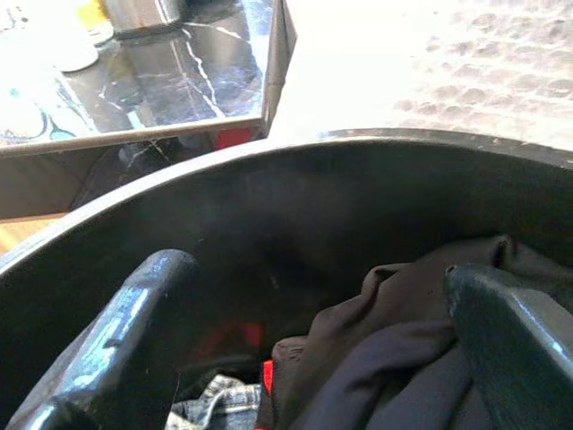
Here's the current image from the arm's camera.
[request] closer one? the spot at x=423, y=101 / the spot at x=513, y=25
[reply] The spot at x=513, y=25
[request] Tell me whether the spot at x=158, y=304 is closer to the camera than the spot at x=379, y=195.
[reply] Yep
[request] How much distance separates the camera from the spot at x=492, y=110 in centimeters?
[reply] 13.8cm
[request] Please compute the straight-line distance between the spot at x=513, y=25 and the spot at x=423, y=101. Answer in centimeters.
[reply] 3.6cm
